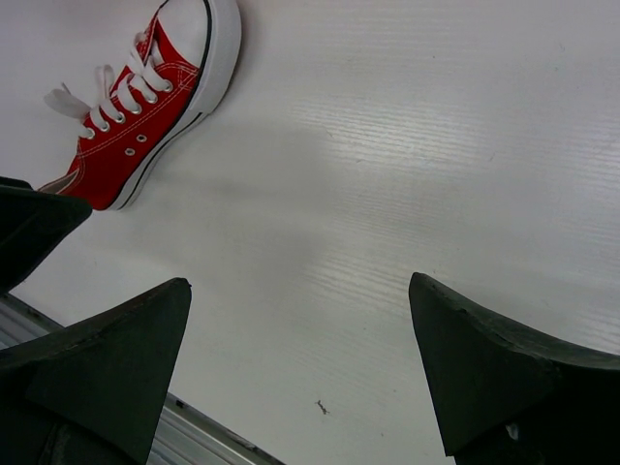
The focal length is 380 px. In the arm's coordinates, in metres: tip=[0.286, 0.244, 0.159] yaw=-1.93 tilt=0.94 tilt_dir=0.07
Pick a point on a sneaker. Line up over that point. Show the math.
Sneaker: at (175, 77)
Spot straight below the gripper: (400, 254)
Error right in the picture: about -0.156 m
Error up in the picture: about 0.133 m
Picture right, in the arm's axes = (cos(yaw), sin(yaw)) = (cos(-1.93), sin(-1.93)) = (-0.352, -0.936)
Picture up, in the arm's axes = (-sin(yaw), cos(yaw)) = (0.936, -0.352)
Move = error right * picture right + error up * picture up = -0.156 * (-0.352, -0.936) + 0.133 * (0.936, -0.352) = (0.179, 0.099) m
Goal = tip + move = (0.286, 0.244) + (0.179, 0.099) = (0.465, 0.343) m
Distance to move = sqrt(0.179^2 + 0.099^2) = 0.205 m
Lined up to begin with (within 0.02 m)? 0.205 >= 0.02, so no
